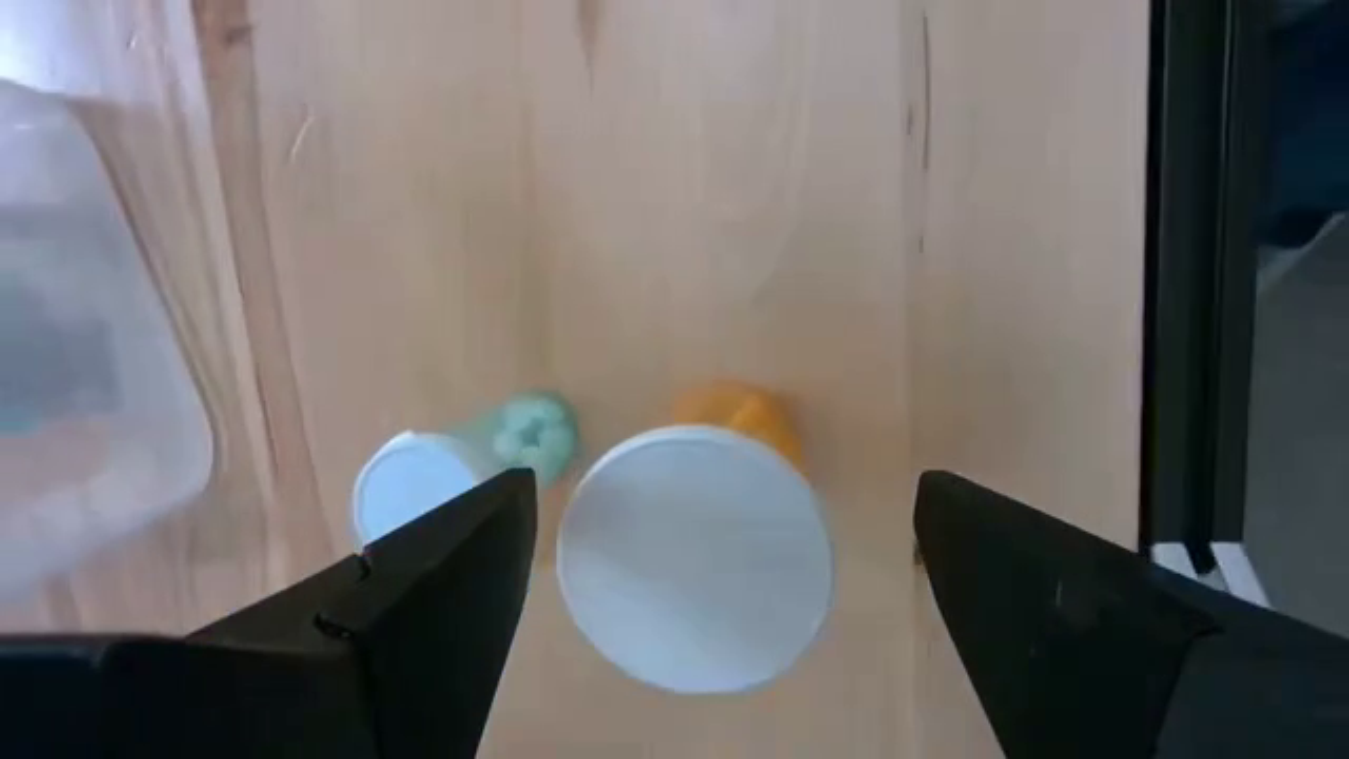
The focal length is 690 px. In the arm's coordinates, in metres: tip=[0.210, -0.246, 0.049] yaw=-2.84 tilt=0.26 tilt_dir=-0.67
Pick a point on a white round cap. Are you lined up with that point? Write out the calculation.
White round cap: pixel (696, 559)
Going straight down, the gripper lands at: (742, 504)
Gap right in the picture ≈ -0.007 m
Gap up in the picture ≈ -0.008 m
Picture right, in the arm's axes = (cos(yaw), sin(yaw)) = (cos(-2.84), sin(-2.84)) = (-0.955, -0.297)
Picture up, in the arm's axes = (-sin(yaw), cos(yaw)) = (0.297, -0.955)
Move = gap right × picture right + gap up × picture up = -0.007 × (-0.955, -0.297) + (-0.008) × (0.297, -0.955) = (0.004, 0.010) m
Goal = tip + move = (0.210, -0.246) + (0.004, 0.010) = (0.214, -0.236) m
Distance to move = √(0.004² + 0.010²) = 0.011 m
Lined up (within 0.02 m)? 0.011 < 0.02, so yes
